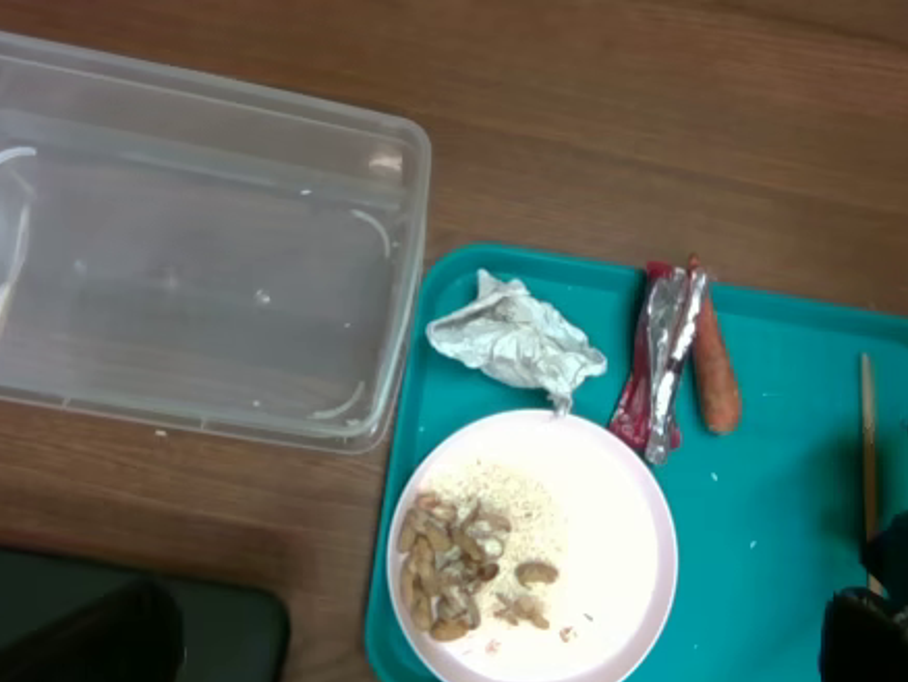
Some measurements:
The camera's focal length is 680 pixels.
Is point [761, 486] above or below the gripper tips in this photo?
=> above
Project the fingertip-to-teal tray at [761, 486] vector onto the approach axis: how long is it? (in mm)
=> 324mm
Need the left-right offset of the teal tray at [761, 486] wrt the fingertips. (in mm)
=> 183mm to the right
